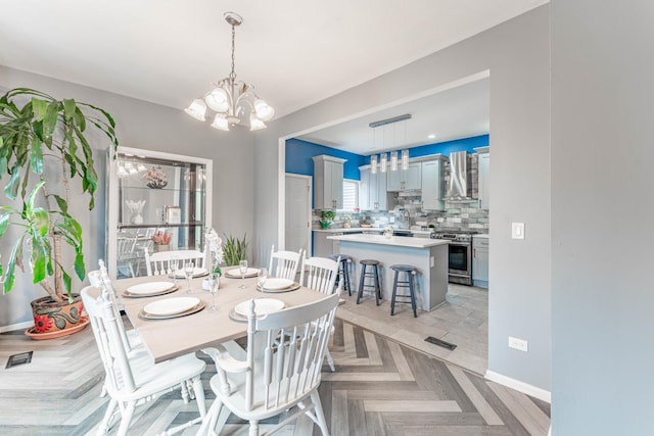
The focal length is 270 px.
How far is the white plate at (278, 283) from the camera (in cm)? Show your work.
Endpoints: (262, 283), (295, 283)
Physical span ≈ 24.2 cm
Span in the image = 295 - 262 = 33 px
Distance from the camera = focal length · physical span / span in the image = 270 · 24.2 / 33 = 198.0 cm
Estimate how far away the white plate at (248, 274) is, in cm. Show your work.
Endpoints: (224, 273), (260, 272)
Physical span ≈ 31.5 cm
Span in the image = √((260 - 224)² + (273 - 272)²) = 36 px
Distance from the camera = focal length · physical span / span in the image = 270 · 31.5 / 36 = 236.2 cm
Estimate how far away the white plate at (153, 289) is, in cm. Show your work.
Endpoints: (125, 291), (175, 288)
Physical span ≈ 35.0 cm
Span in the image = √((175 - 125)² + (291 - 288)²) = 50 px
Distance from the camera = focal length · physical span / span in the image = 270 · 35.0 / 50 = 189.0 cm
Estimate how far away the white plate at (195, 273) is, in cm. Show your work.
Endpoints: (174, 273), (208, 271)
Physical span ≈ 28.1 cm
Span in the image = √((208 - 174)² + (273 - 271)²) = 34 px
Distance from the camera = focal length · physical span / span in the image = 270 · 28.1 / 34 = 223.1 cm
